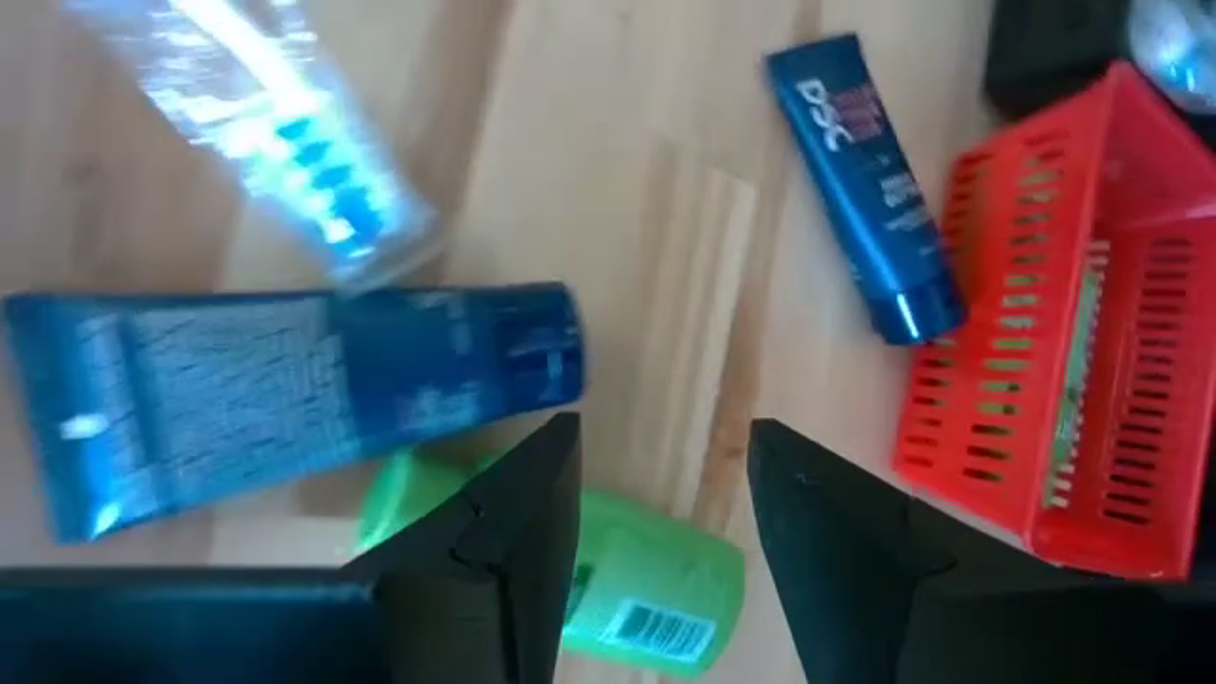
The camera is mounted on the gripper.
<question>If you pan a magnifier downward starting at the photo's top edge, which of the green bottle near (656, 589) or the dark navy tube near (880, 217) does it pass over first?</question>
<answer>the dark navy tube</answer>
<question>To avoid crossing, the arm entering from the image's right edge should take which object, the green bottle near (656, 589) or the dark navy tube?</question>
<answer>the dark navy tube</answer>
<question>Is it false or true that the green bottle near (656, 589) lies on the side of the dark navy tube opposite the left?</question>
<answer>false</answer>
<question>If you spun the picture half a turn, which of the dark navy tube or the green bottle near (656, 589) would sit higher in the frame?</question>
<answer>the green bottle</answer>
